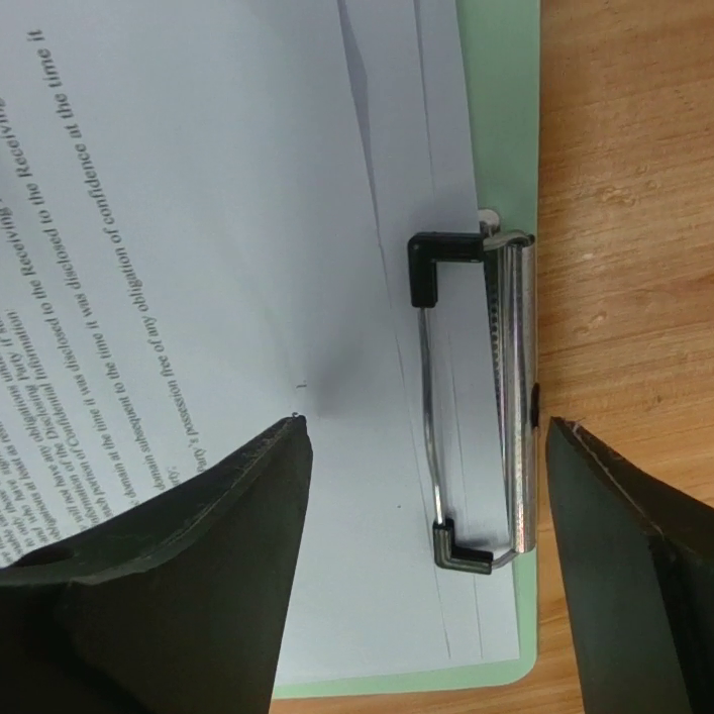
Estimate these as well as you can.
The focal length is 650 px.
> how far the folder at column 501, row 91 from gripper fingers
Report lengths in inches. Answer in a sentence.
Distance from the claw tips to the folder at column 501, row 91 is estimated at 3.0 in.
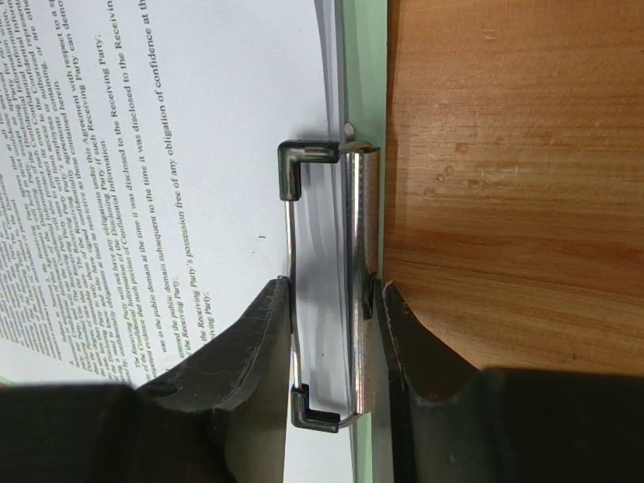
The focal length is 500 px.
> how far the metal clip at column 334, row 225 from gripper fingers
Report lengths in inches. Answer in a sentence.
Distance from the claw tips to the metal clip at column 334, row 225 is estimated at 0.9 in.
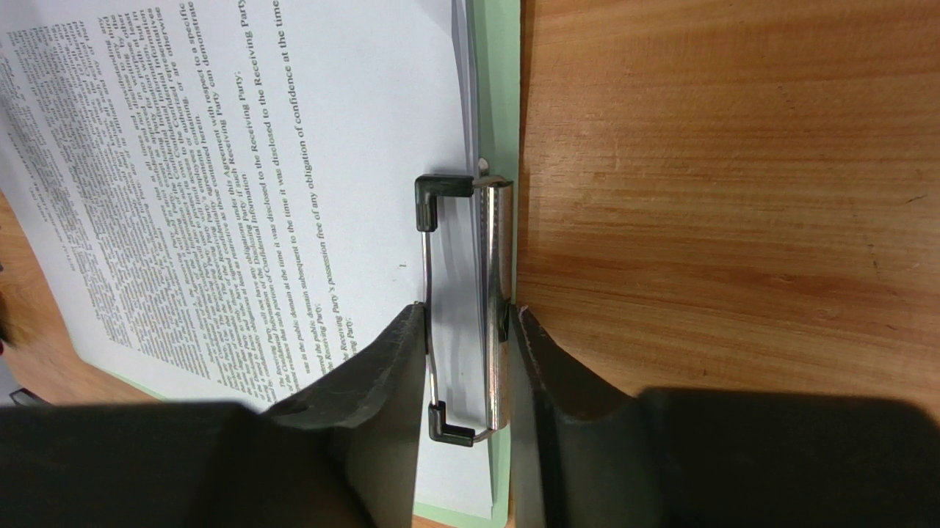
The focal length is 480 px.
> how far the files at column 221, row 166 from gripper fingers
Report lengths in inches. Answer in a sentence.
Distance from the claw tips to the files at column 221, row 166 is estimated at 5.2 in.
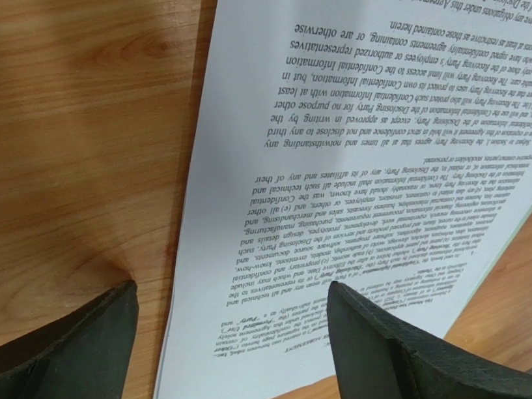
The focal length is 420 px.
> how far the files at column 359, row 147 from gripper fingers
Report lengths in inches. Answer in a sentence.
Distance from the claw tips to the files at column 359, row 147 is estimated at 2.8 in.
